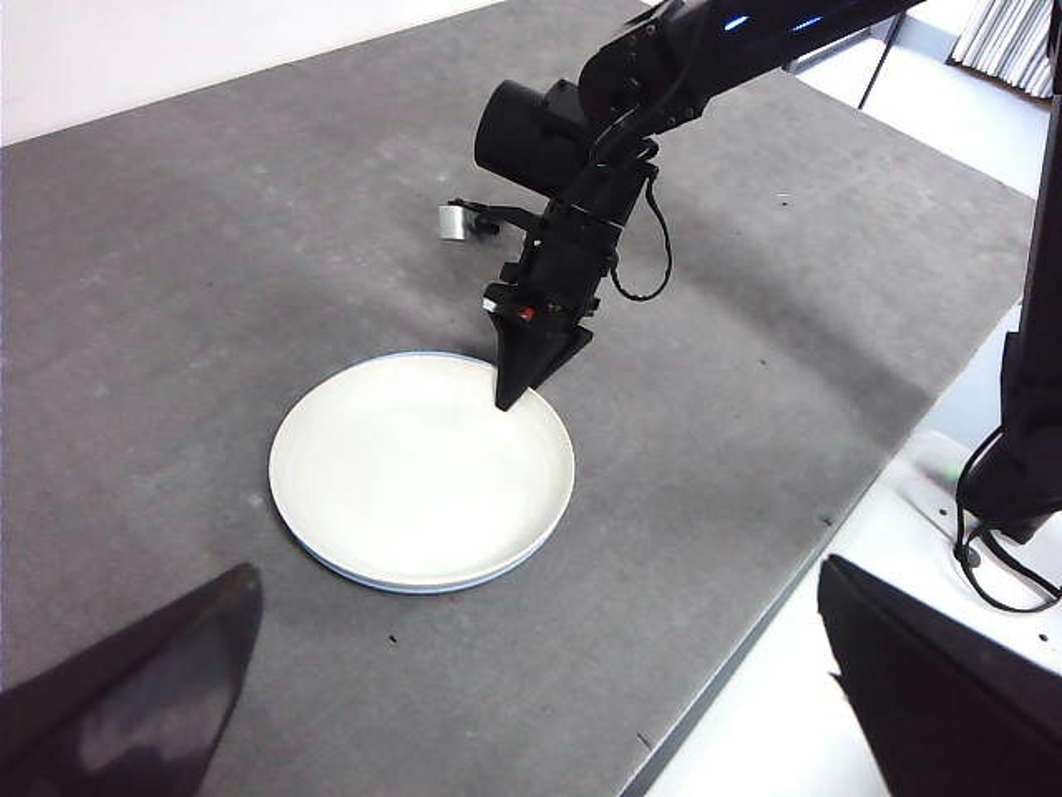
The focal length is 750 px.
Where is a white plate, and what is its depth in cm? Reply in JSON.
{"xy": [418, 488], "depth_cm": 52.2}
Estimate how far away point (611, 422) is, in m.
0.592
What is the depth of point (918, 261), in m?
0.796
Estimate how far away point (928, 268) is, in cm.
78.9
